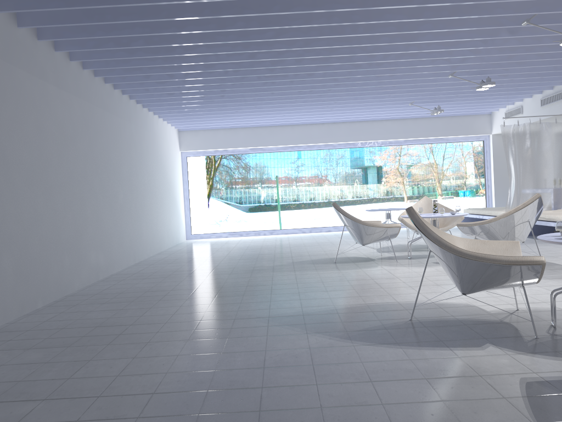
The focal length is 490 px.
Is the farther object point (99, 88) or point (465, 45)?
point (99, 88)

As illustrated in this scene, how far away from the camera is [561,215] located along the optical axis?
6747 millimetres

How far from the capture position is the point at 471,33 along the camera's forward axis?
526cm

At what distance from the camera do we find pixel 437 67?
21.8 ft

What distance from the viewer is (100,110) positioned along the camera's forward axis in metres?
6.11

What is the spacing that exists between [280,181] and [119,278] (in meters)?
7.35

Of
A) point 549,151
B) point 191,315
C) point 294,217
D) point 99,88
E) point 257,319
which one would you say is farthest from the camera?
point 294,217

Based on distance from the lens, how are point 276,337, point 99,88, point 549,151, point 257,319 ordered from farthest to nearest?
point 549,151 > point 99,88 > point 257,319 > point 276,337

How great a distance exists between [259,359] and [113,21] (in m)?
3.20

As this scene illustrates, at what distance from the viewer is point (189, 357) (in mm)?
2713

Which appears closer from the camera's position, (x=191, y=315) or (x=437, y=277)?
(x=191, y=315)

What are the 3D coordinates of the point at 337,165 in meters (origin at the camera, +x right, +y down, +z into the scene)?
(1.47, -1.19, 12.69)

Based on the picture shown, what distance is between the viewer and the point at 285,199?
12715 mm

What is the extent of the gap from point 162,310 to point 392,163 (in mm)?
9783

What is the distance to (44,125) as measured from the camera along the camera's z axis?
4609 mm

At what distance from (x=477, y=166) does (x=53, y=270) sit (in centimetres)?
1101

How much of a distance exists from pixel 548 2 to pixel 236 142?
7.25 metres

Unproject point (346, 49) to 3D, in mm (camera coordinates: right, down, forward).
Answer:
(756, -1857, 5610)

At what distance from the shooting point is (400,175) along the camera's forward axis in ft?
41.7

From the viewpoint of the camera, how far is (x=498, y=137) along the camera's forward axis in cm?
1090

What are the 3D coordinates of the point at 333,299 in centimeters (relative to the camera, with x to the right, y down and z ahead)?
(43, 73, 402)

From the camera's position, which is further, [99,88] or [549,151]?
[549,151]

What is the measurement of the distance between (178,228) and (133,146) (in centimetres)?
323
